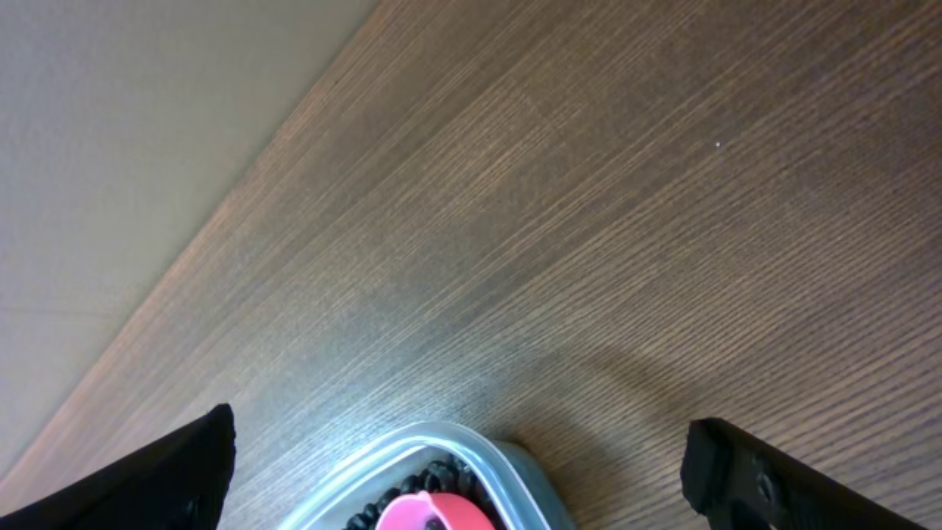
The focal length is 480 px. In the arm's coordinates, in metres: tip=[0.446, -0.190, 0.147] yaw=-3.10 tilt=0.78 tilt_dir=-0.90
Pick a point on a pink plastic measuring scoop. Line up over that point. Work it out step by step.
Pink plastic measuring scoop: at (409, 510)
Where the gripper would land: (631, 386)
Gap right in the picture ≈ -0.091 m
Gap up in the picture ≈ -0.057 m
Picture right, in the arm's axes = (cos(yaw), sin(yaw)) = (cos(-3.10), sin(-3.10)) = (-0.999, -0.042)
Picture up, in the arm's axes = (-sin(yaw), cos(yaw)) = (0.042, -0.999)
Move = gap right * picture right + gap up * picture up = -0.091 * (-0.999, -0.042) + (-0.057) * (0.042, -0.999) = (0.089, 0.061) m
New position = tip + move = (0.446, -0.190) + (0.089, 0.061) = (0.535, -0.129) m
Length of the move = sqrt(0.089^2 + 0.061^2) = 0.108 m
Lined up already (within 0.02 m)? 0.108 >= 0.02, so no
